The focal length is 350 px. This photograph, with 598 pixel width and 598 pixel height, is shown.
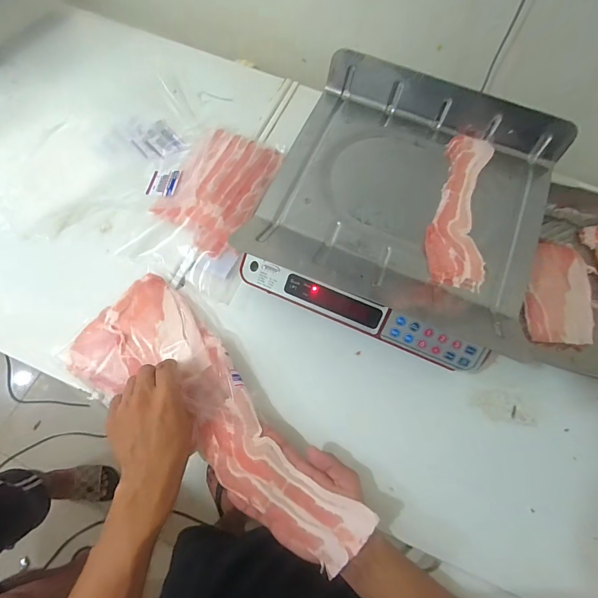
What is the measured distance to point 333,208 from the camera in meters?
0.47

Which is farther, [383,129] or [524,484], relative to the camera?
[383,129]

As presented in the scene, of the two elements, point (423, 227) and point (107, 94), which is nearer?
point (423, 227)

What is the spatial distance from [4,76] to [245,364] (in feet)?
2.30

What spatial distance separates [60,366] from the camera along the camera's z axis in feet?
1.59

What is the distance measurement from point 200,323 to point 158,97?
45.3cm

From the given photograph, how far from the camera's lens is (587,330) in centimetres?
51.3

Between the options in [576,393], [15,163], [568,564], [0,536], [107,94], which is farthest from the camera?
[0,536]

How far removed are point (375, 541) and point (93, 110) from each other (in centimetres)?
79.3

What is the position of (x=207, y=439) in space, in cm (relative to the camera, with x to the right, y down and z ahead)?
(-10.8, 16.6, 41.9)

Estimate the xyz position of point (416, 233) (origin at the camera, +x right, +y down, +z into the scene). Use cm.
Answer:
(15.1, -8.4, 45.8)

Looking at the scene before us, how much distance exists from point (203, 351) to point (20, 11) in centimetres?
76.8

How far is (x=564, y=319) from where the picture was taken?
51.9cm

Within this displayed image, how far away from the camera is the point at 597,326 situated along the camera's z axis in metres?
0.52

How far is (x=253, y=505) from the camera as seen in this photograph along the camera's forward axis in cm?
39.8

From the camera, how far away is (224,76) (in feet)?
2.23

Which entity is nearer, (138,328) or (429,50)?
(138,328)

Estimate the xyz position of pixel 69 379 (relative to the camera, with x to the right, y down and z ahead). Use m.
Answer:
(-0.315, 0.110, 0.485)

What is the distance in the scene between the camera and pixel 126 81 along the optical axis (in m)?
0.66

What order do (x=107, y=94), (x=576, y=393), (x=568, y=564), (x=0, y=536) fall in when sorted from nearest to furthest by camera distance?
(x=568, y=564), (x=576, y=393), (x=107, y=94), (x=0, y=536)

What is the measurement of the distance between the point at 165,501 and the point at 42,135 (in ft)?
2.02

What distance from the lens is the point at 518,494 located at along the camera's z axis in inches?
17.56

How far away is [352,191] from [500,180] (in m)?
0.21
